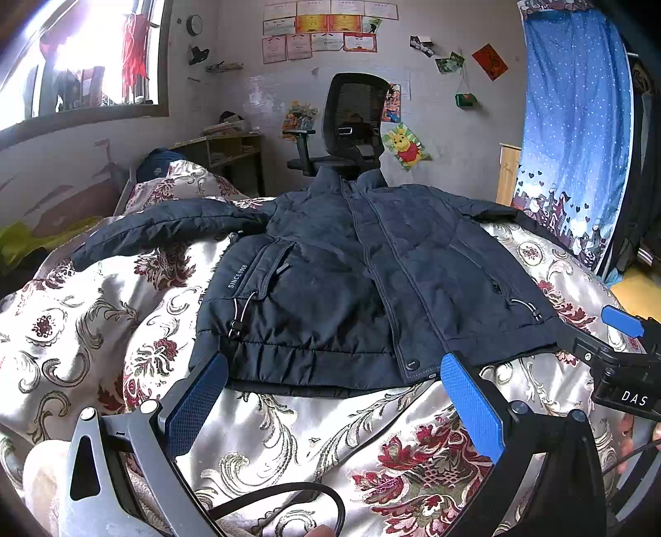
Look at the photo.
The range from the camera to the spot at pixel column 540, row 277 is 32.2 cm.
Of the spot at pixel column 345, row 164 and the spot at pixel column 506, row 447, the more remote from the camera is the spot at pixel column 345, row 164.
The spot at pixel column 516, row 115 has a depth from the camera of 155.4 cm.
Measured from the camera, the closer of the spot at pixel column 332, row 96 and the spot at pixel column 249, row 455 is the spot at pixel column 249, row 455.
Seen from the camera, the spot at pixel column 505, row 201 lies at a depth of 128.5 cm.
